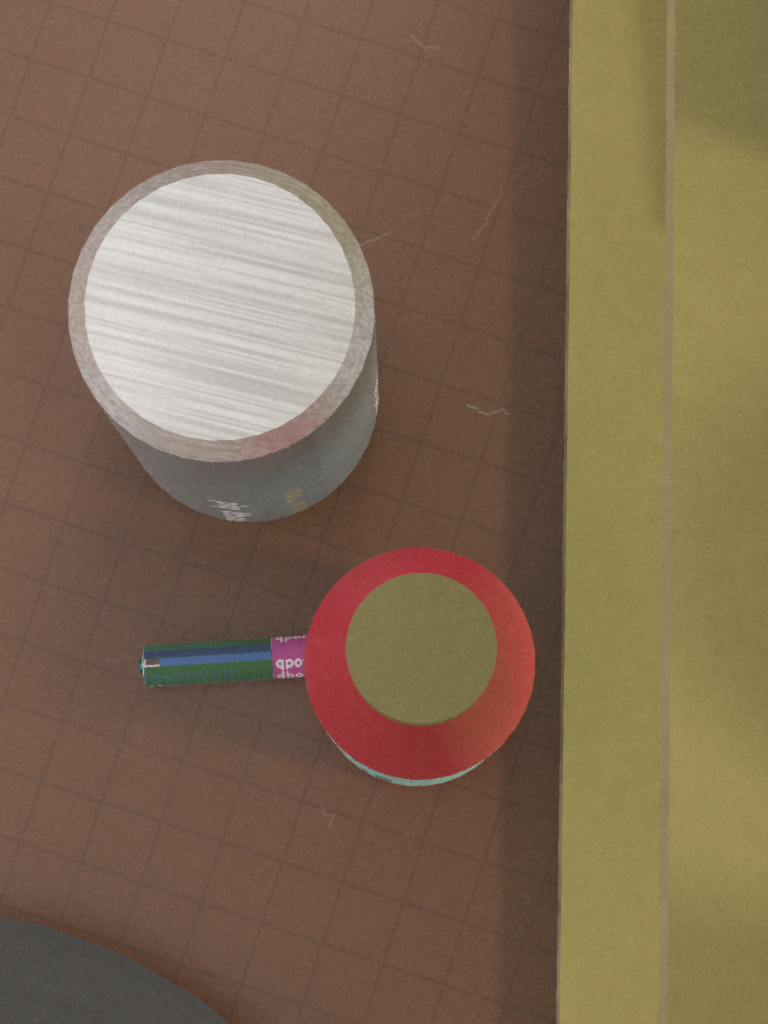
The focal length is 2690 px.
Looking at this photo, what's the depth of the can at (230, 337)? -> About 22.6 in
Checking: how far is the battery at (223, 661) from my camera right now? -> About 26.6 in
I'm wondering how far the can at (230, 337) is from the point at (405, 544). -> About 5.2 in
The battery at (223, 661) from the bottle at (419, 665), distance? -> About 6.0 in
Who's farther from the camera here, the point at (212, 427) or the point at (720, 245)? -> The point at (212, 427)
